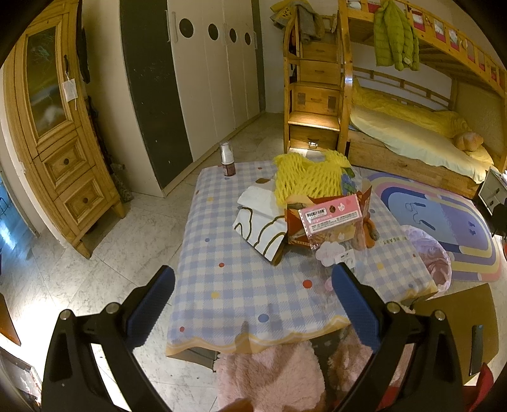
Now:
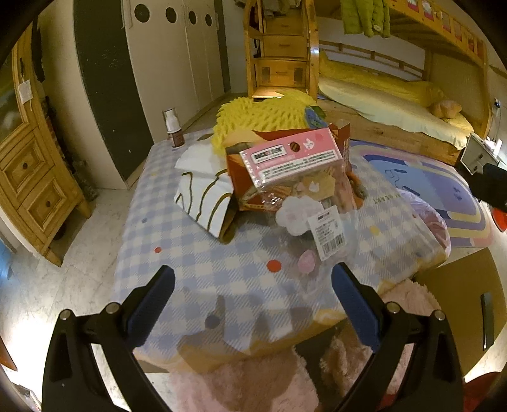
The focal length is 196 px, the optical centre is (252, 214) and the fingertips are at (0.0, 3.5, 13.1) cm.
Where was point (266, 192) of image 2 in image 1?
[312, 239]
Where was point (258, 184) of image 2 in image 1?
[308, 234]
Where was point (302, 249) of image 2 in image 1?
[327, 274]
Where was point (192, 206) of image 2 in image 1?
[251, 235]
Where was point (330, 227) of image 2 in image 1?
[348, 262]
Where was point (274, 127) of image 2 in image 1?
[320, 191]
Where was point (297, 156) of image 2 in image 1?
[333, 215]
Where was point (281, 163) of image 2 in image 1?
[323, 220]
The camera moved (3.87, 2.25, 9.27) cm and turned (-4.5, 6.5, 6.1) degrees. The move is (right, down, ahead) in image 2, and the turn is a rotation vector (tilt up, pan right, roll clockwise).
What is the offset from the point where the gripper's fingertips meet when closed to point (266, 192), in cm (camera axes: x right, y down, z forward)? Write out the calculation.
Match in image 1: (312, 239)
Lens distortion: small
With the camera's turn undone = (312, 239) rotated by (4.5, -6.5, -6.1) degrees = (290, 218)
Disparity in y = 218 - 192 = 26 px
Pixels from centre = 218 - 214 = 4 px
Depth = (focal length × move down - pixels from centre × move ahead) / disparity = (196 × 2.25 - 4 × 9.27) / 26 = (441 - 37.08) / 26 = 403.92 / 26 = 15.5 cm
Right of the camera = (x - centre x) × depth / focal length = (266 - 252) × 15.5 / 196 = 1.1 cm
Down from the camera = (y - centre y) × depth / focal length = (192 - 214) × 15.5 / 196 = -1.7 cm
From the fingertips = (right, down, depth) - fingertips = (1.1, -1.7, 15.5) - (0.0, 3.5, 13.1) = (1.1, -5.2, 2.4) cm
Would closing now pinch that exact spot? no
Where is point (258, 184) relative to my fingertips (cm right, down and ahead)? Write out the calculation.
Match in image 1: (308, 234)
Lens distortion: small
With the camera's turn undone = (308, 234) rotated by (4.5, -6.5, -6.1) degrees = (285, 214)
Disparity in y = 214 - 184 = 30 px
Pixels from centre = 214 - 214 = 0 px
Depth = (focal length × move down - pixels from centre × move ahead) / disparity = (196 × 2.25 - 0 × 9.27) / 30 = (441 - 0) / 30 = 441 / 30 = 14.7 cm
Right of the camera = (x - centre x) × depth / focal length = (258 - 252) × 14.7 / 196 = 0.4 cm
Down from the camera = (y - centre y) × depth / focal length = (184 - 214) × 14.7 / 196 = -2.2 cm
From the fingertips = (right, down, depth) - fingertips = (0.4, -2.2, 14.7) - (0.0, 3.5, 13.1) = (0.4, -5.7, 1.6) cm
Would closing now pinch that exact spot? no
